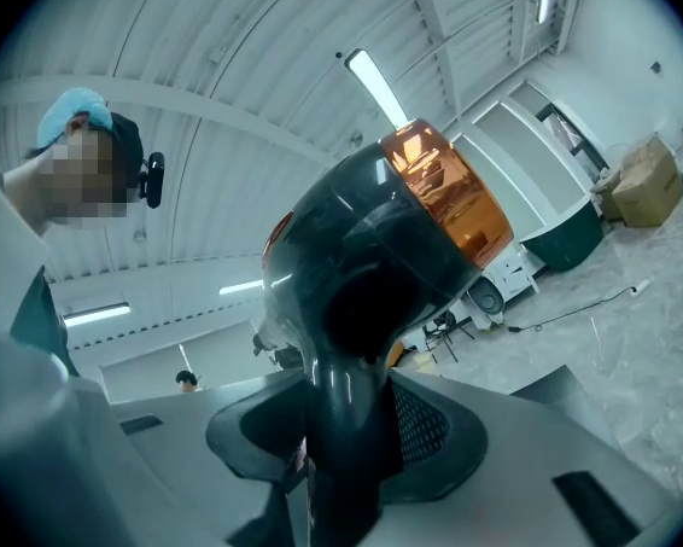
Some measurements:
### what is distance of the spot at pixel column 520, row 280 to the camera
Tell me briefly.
The spot at pixel column 520, row 280 sits about 1.77 meters away.

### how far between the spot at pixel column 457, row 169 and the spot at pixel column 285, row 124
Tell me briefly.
Just about 2.04 meters.

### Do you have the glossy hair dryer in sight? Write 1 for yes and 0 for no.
1

